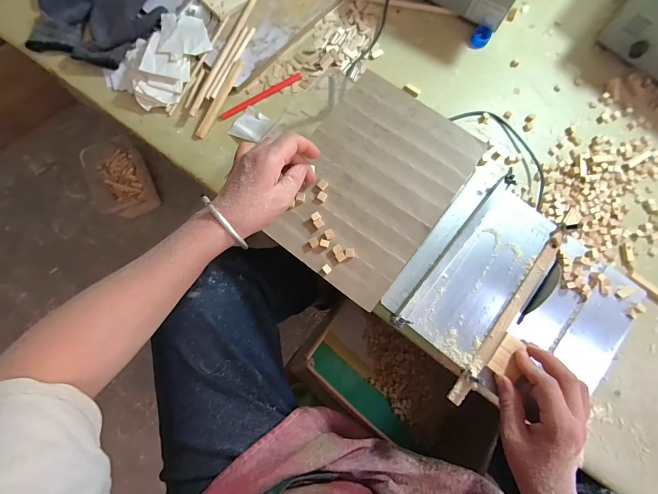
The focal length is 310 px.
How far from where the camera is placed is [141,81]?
0.50 meters

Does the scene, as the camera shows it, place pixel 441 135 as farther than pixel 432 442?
No

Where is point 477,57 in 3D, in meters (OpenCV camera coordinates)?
(0.268, -0.342, 0.559)

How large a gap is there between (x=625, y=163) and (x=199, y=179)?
71.8 centimetres

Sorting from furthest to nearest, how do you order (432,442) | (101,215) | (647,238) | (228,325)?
(101,215), (432,442), (647,238), (228,325)

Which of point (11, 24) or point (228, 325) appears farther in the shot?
point (11, 24)

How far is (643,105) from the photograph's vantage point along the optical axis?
21.52 inches

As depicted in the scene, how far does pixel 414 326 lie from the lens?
0.38 metres

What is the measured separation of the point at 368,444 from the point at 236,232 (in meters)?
0.35

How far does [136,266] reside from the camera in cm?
29.5

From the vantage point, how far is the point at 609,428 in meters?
0.45

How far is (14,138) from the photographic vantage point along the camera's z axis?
3.803 feet

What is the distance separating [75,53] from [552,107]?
81.2 centimetres

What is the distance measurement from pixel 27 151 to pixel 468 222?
157.3 cm

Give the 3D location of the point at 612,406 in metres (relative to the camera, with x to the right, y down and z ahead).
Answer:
(0.421, 0.237, 0.459)

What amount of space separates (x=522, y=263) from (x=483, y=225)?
0.07 meters

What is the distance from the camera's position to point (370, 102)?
0.43 meters

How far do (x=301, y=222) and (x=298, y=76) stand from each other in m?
0.30

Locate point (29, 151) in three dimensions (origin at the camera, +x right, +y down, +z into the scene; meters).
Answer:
(-1.137, -0.362, 1.176)

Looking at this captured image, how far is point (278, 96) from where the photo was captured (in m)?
0.53

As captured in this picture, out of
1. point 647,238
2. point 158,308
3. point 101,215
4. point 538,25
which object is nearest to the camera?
point 158,308

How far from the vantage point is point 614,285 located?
1.294 ft

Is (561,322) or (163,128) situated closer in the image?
(561,322)
